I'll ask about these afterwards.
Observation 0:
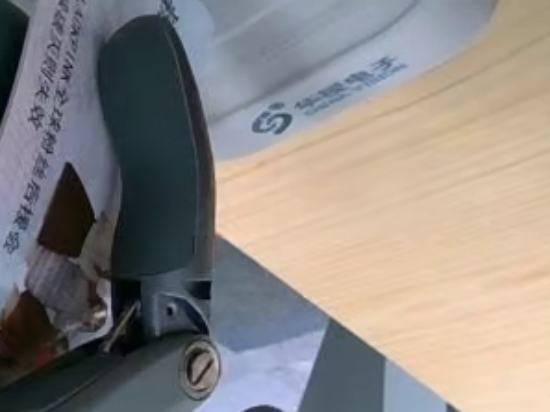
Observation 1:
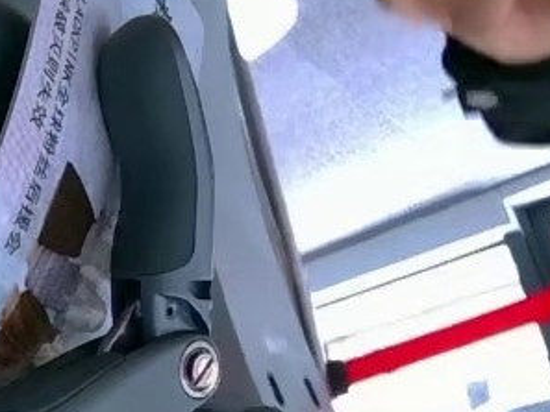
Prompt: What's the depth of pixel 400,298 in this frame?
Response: 4147 mm

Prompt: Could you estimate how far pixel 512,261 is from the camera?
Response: 3927 mm

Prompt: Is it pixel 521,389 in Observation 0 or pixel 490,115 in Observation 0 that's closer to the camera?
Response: Pixel 490,115 in Observation 0

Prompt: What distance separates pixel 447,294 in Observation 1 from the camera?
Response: 4041 mm

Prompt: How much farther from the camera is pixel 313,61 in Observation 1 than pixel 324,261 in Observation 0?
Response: 2032 mm

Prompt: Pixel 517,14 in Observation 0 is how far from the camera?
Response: 195 mm

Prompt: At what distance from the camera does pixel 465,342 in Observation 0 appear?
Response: 326 mm

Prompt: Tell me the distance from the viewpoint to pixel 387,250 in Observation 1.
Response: 3970 mm

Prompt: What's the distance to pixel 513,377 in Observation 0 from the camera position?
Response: 351 mm

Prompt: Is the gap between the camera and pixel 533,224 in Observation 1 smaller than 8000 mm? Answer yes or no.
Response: Yes

